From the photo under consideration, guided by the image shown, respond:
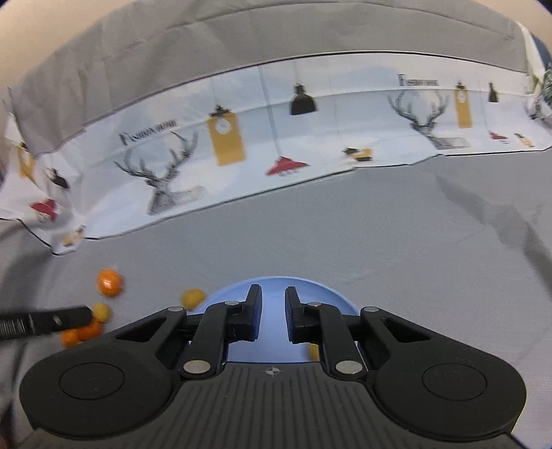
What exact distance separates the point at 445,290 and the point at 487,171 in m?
0.34

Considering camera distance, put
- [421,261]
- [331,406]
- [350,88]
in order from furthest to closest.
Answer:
[350,88] > [421,261] > [331,406]

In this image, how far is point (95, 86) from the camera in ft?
1.25

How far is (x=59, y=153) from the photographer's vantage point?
1.382 ft

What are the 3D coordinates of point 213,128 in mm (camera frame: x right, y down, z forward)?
(-125, -210, 488)

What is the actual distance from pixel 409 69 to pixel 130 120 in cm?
62.7

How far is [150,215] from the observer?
1.457 ft

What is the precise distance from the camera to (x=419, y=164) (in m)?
0.42

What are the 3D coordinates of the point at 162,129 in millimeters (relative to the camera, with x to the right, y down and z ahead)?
(-232, -211, 469)

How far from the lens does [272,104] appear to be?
479 mm

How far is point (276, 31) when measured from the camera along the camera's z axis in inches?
15.74

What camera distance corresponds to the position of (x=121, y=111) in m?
0.42

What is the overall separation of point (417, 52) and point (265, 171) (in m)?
0.47

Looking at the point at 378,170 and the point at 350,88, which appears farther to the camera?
the point at 350,88

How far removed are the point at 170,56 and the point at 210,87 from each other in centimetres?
11.1

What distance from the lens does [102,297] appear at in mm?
315

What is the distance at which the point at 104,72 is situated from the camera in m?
0.37

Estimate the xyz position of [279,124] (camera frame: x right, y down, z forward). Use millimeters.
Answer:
(12, -219, 500)

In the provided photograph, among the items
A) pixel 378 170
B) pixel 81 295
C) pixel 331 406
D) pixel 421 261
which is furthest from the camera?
pixel 378 170

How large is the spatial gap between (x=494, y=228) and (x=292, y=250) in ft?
1.05

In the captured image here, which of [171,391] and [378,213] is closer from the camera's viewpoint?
[171,391]

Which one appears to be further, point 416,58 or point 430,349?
point 416,58

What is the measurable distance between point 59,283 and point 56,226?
0.503 ft
